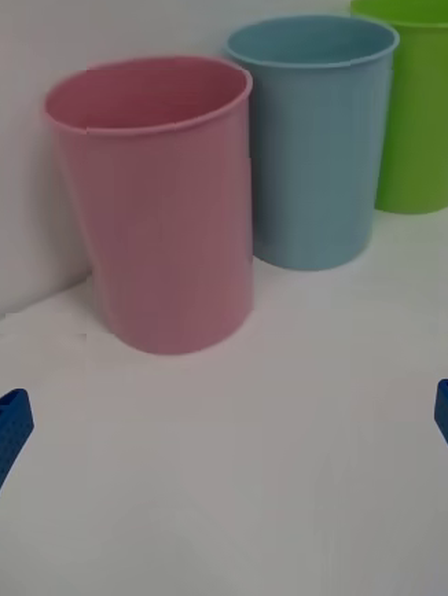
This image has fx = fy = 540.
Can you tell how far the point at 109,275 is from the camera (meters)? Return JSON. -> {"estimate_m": 0.457}
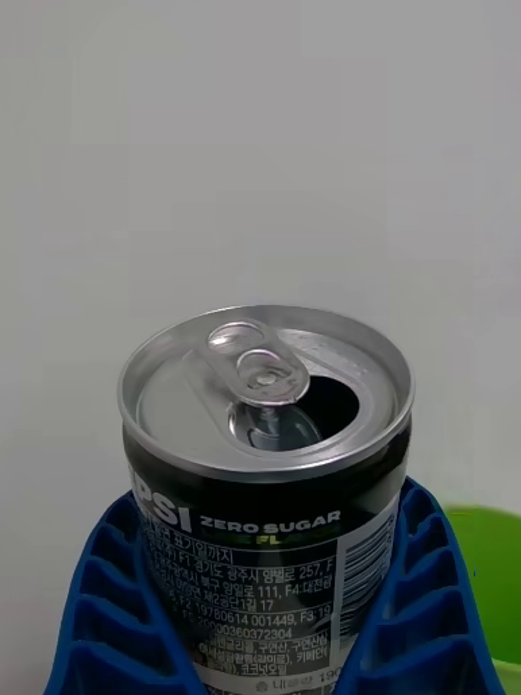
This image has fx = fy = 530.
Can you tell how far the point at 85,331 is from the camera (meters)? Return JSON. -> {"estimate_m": 0.271}
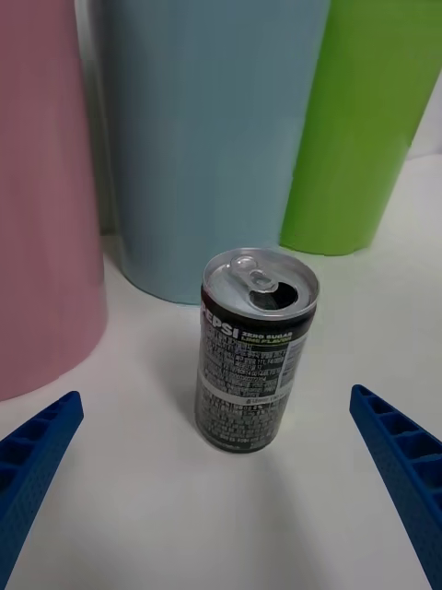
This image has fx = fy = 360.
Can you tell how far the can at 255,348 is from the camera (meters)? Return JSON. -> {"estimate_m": 0.152}
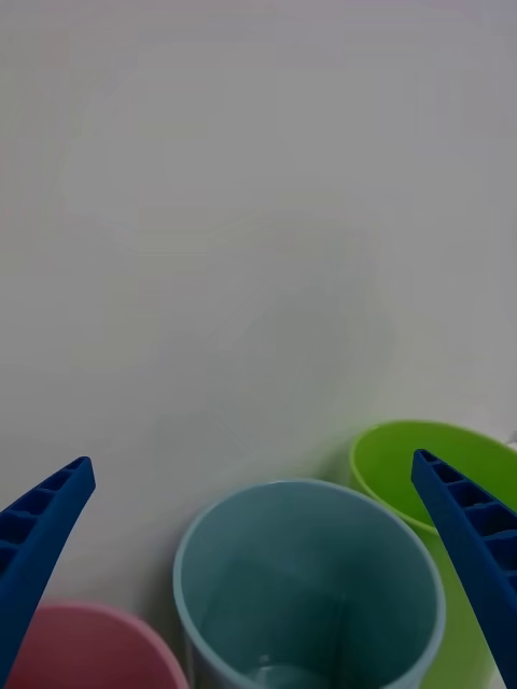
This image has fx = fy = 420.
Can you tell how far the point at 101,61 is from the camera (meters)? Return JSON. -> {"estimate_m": 0.198}
